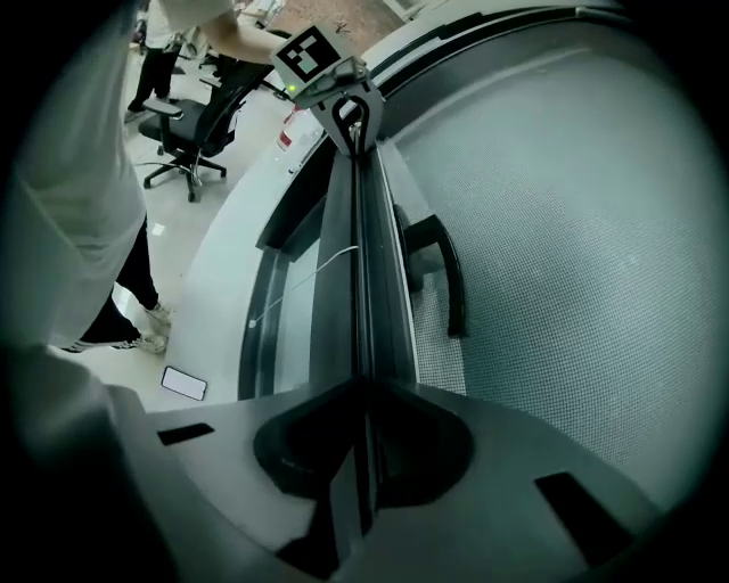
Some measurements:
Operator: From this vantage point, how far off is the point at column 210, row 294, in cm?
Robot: 55.7 cm
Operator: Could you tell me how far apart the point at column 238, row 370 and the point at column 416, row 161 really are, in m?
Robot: 0.863 m
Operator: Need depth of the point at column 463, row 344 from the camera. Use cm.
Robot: 14.1 cm
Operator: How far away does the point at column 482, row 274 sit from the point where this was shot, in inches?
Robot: 5.8 in
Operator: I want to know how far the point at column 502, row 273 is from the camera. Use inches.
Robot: 5.3 in
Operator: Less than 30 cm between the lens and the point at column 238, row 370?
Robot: no
